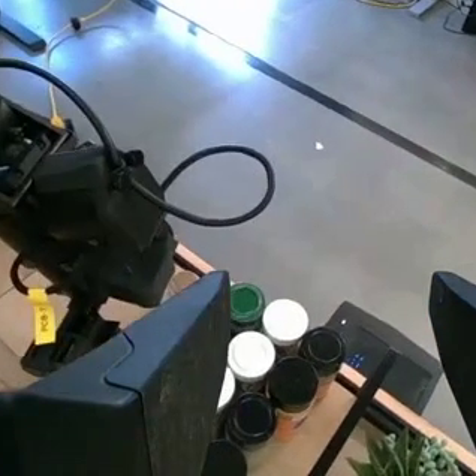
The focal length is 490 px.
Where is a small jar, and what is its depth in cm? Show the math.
Pixel: (250, 346)
Edges: (251, 331), (251, 391)
Apparent span = 391 - 331 = 60 px
Physical span ≈ 5.3 cm
Depth = focal length × physical span / apparent span = 490 × 5.3 / 60 = 43.3 cm
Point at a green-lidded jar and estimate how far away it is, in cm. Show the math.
Pixel: (246, 294)
Edges: (247, 283), (247, 330)
Apparent span = 330 - 283 = 47 px
Physical span ≈ 4.7 cm
Depth = focal length × physical span / apparent span = 490 × 4.7 / 47 = 49.0 cm
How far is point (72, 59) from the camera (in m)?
2.31
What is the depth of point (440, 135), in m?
2.21
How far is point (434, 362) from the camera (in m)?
0.93
